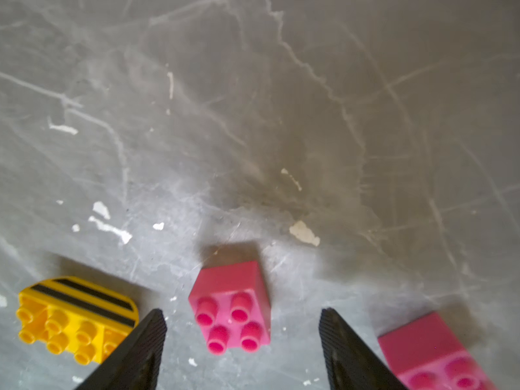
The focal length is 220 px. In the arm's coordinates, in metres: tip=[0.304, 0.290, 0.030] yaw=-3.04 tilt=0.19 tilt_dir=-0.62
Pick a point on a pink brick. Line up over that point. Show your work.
Pink brick: pixel (230, 317)
Where the gripper would land: (240, 321)
Gap right in the picture ≈ -0.004 m
Gap up in the picture ≈ 0.001 m
Picture right, in the arm's axes = (cos(yaw), sin(yaw)) = (cos(-3.04), sin(-3.04)) = (-0.995, -0.101)
Picture up, in the arm's axes = (-sin(yaw), cos(yaw)) = (0.101, -0.995)
Move = gap right × picture right + gap up × picture up = -0.004 × (-0.995, -0.101) + 0.001 × (0.101, -0.995) = (0.004, -0.001) m
New position = tip + move = (0.304, 0.290) + (0.004, -0.001) = (0.308, 0.289) m
Distance to move = √(0.004² + (-0.001)²) = 0.004 m
Lined up already (within 0.02 m)? 0.004 < 0.02, so yes
